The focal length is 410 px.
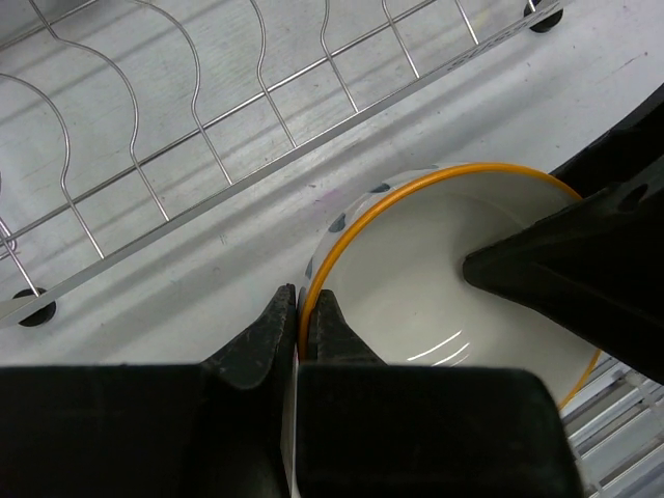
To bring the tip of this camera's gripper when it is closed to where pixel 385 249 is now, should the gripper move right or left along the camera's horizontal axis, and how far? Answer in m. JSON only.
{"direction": "right", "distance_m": 0.029}

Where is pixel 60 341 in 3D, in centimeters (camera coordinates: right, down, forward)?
(-16.5, 5.6, 25.2)

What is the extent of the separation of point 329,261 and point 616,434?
0.304 metres

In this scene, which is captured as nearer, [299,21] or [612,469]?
[299,21]

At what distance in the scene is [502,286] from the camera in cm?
15.8

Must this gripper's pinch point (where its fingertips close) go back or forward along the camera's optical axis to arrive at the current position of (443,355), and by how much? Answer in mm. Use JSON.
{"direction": "forward", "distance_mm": 24}

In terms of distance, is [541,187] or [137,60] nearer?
[541,187]

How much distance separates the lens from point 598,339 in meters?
0.138

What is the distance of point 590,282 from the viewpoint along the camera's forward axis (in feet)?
0.433

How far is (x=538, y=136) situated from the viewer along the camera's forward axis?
0.275 m

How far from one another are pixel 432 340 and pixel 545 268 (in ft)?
0.183

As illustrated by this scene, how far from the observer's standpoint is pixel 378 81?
263 millimetres

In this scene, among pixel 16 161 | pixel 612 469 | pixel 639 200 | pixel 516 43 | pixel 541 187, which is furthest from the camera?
pixel 612 469

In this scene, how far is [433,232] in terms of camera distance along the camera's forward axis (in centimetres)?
16.1

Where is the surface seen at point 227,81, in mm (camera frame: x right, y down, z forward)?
(-60, -107, 254)

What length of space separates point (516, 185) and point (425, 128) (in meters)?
0.142

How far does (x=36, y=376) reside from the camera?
34mm

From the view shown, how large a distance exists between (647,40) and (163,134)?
332 mm

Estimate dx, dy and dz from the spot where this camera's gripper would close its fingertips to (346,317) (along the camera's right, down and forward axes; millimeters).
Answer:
(14, 9, 13)

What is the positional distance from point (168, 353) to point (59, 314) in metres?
0.070

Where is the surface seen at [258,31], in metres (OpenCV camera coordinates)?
(-0.041, -0.139, 0.255)

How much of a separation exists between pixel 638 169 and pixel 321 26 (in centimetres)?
20.2

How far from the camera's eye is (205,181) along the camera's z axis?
0.256 metres

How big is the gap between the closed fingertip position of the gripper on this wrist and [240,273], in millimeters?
121

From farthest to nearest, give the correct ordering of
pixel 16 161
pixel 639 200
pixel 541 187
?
pixel 16 161
pixel 541 187
pixel 639 200

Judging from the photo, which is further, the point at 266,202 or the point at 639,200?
the point at 266,202

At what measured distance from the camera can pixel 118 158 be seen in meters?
0.250
